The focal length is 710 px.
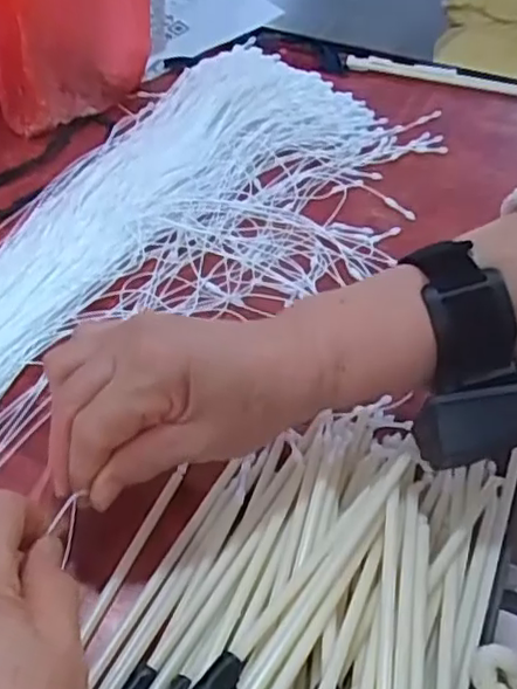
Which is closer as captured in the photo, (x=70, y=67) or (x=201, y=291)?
(x=201, y=291)

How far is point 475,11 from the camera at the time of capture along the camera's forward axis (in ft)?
7.002

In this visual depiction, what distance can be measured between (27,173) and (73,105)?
0.108 m

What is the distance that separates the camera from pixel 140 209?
523 mm

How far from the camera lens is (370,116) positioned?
26.46 inches

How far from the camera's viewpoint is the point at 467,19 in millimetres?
2162

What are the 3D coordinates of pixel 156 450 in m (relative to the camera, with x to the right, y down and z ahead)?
(-0.046, 0.047, 0.307)

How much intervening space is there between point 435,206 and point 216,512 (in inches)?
13.13

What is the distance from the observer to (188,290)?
19.31 inches

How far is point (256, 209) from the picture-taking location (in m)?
0.550

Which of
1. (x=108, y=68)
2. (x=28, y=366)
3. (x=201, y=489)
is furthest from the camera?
(x=108, y=68)

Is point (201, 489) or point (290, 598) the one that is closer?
point (290, 598)

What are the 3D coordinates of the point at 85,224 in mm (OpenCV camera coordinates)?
(-128, -88, 516)

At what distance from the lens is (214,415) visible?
300 mm

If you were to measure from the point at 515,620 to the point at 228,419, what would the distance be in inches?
7.00

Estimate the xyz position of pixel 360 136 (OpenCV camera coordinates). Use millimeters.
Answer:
(88, -183, 648)

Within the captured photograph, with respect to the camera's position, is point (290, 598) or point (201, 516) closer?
point (290, 598)

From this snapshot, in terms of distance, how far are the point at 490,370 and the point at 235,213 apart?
0.883ft

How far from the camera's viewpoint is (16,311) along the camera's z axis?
0.450 m

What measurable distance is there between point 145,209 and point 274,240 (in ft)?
0.319

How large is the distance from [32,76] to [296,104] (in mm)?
231

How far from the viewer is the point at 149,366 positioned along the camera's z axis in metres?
0.290

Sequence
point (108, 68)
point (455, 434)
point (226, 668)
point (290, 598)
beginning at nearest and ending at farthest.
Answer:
point (226, 668), point (290, 598), point (455, 434), point (108, 68)
